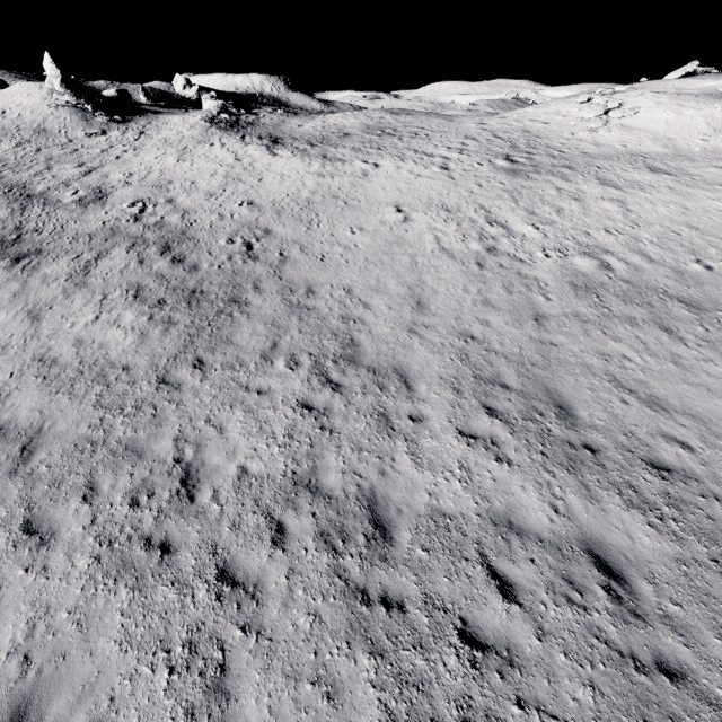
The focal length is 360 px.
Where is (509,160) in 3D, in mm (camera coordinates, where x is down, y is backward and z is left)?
(-13564, -24453, -10049)

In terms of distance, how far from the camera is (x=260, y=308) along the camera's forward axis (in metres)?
12.7

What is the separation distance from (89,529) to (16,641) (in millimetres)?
1734

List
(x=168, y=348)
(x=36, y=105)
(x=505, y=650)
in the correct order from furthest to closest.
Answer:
(x=36, y=105) → (x=168, y=348) → (x=505, y=650)

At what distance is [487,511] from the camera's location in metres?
7.25

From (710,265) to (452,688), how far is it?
18.0 m

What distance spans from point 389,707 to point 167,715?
9.92 feet

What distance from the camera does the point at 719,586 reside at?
618cm

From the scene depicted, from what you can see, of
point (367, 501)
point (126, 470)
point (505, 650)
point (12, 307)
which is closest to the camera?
point (505, 650)

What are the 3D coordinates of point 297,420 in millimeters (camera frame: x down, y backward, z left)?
(1474, -8984, 1586)

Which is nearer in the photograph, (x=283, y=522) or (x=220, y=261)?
(x=283, y=522)

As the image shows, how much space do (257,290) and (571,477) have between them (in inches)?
448

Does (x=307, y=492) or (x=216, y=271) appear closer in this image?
(x=307, y=492)

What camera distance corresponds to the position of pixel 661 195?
19.3 meters

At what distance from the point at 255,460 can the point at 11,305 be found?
11.5 meters

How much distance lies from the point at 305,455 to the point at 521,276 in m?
11.6

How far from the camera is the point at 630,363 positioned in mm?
10820

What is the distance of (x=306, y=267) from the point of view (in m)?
14.8

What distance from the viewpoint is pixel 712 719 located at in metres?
4.87

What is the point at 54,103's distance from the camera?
33.3 meters

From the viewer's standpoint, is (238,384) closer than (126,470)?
No

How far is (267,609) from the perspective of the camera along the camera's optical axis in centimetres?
588

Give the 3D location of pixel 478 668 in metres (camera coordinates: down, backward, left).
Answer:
(4.51, -5.30, -1.73)
